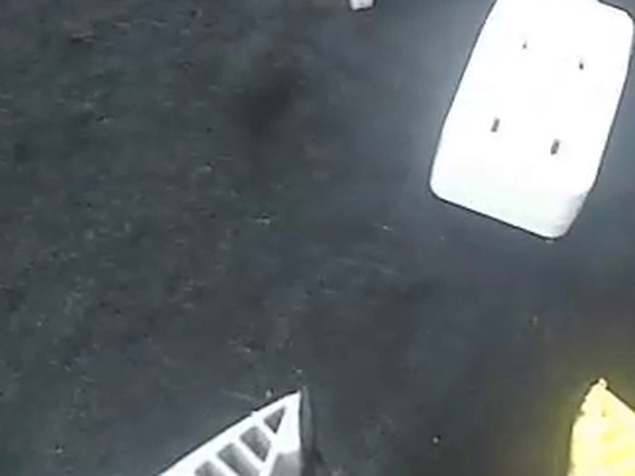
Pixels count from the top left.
Give me the range from the camera to the surface at (x=594, y=370). I need it in centimetres. No need to be exact. Digits only.
17

If I'm looking through this camera, how far away is the surface at (x=394, y=36)? I need it in centimetres. No need to be exact. Digits only.
20

I'm trying to figure out if the surface at (x=244, y=144) or the surface at (x=61, y=469) is closer to the camera. Which?
surface at (x=61, y=469)

distance from camera to the surface at (x=262, y=280)? I need it in centimetres. No need to be exact. Digits only.
18

Compute the depth of the surface at (x=421, y=124) in camera coordinates. I need it in centimetres. No need to be exact. Digits only.
19

